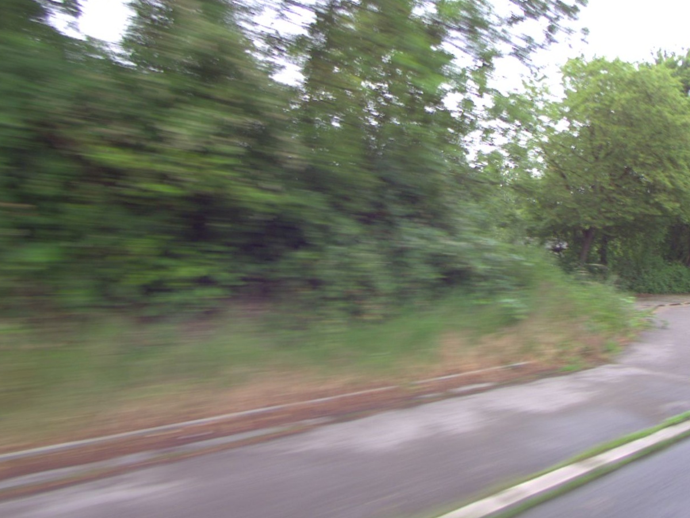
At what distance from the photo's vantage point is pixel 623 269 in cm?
3030

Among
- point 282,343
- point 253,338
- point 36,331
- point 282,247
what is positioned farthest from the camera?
point 282,247

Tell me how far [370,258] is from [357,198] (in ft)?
3.50

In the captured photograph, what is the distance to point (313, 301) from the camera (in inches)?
289

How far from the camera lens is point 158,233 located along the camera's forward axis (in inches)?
243

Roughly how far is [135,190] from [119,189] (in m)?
0.56

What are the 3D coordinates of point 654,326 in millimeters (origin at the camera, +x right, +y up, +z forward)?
(6340, -1328, 11281)

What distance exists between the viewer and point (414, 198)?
984 cm

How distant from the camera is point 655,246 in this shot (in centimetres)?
3410

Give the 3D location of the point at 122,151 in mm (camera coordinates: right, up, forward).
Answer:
(-2293, 1064, 6083)

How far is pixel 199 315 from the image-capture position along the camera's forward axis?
647cm

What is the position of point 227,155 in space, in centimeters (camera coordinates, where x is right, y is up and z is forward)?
(-122, 104, 608)

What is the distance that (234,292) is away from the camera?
23.0 feet

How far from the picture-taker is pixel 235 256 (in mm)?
7004

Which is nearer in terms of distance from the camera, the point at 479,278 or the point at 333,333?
the point at 333,333

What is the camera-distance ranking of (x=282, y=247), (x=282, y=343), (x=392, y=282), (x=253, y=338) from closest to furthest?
(x=253, y=338)
(x=282, y=343)
(x=282, y=247)
(x=392, y=282)

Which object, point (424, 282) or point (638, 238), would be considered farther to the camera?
point (638, 238)

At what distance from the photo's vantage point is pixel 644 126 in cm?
2309

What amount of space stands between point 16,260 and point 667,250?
3814cm

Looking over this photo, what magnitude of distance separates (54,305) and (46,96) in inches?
74.6

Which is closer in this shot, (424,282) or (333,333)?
(333,333)

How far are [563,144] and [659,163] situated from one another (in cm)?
515

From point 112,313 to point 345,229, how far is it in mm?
2805
